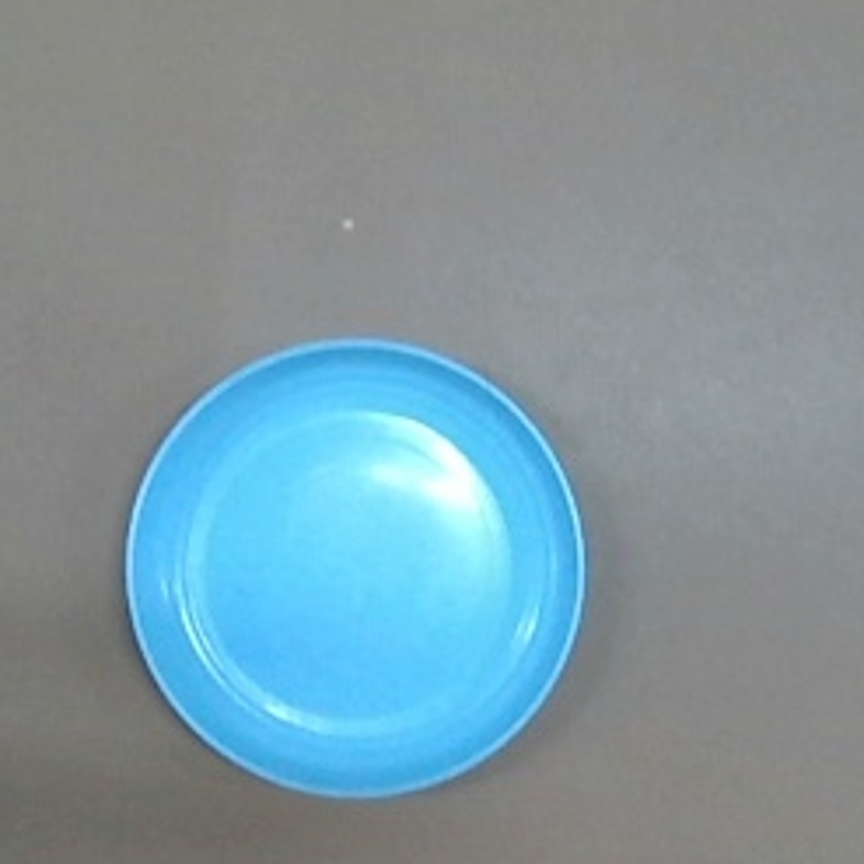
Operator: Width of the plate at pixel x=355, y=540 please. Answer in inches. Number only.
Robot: 8
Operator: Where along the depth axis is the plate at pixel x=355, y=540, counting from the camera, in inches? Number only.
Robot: 24
